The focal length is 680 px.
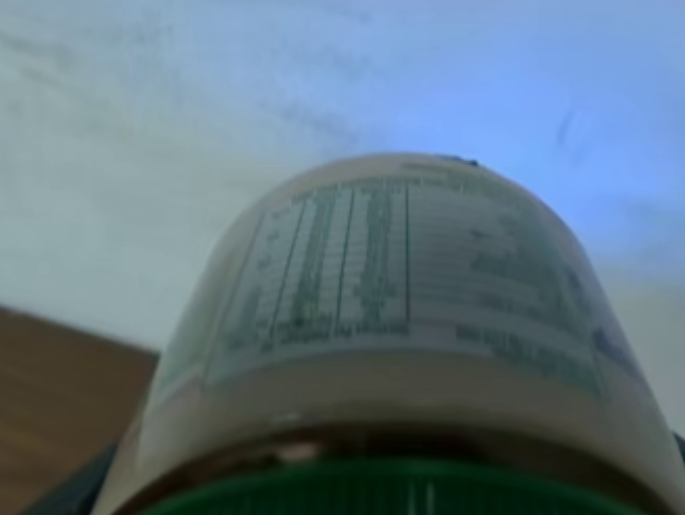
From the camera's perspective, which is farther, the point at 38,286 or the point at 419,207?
the point at 38,286

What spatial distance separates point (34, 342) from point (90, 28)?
15.8cm

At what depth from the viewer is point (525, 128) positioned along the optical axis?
0.671ft

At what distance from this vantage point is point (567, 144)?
20.4cm

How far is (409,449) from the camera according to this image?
5.8 cm

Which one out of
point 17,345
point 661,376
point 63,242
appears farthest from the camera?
point 17,345

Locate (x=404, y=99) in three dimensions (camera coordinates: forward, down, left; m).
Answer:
(0.209, -0.049, -0.020)

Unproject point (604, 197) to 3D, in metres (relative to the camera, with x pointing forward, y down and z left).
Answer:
(0.212, -0.019, -0.085)

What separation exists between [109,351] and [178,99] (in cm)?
13.9

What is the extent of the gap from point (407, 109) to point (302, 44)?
3.7 centimetres

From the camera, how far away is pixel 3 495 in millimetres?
265

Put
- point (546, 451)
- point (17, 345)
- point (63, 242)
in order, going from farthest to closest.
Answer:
point (17, 345) → point (63, 242) → point (546, 451)

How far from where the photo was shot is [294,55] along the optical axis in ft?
0.684

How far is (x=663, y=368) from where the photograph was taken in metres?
0.252

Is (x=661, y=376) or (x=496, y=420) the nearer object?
(x=496, y=420)

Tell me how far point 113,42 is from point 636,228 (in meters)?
0.181

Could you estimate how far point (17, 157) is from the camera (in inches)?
10.50

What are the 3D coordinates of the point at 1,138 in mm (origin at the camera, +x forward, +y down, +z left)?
(263, -45, 129)

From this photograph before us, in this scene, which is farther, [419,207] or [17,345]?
[17,345]

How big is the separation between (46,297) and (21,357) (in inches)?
1.13

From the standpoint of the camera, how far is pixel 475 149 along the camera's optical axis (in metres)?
0.213

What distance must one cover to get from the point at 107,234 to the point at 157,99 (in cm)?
7.5

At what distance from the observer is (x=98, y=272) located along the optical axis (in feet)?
0.978
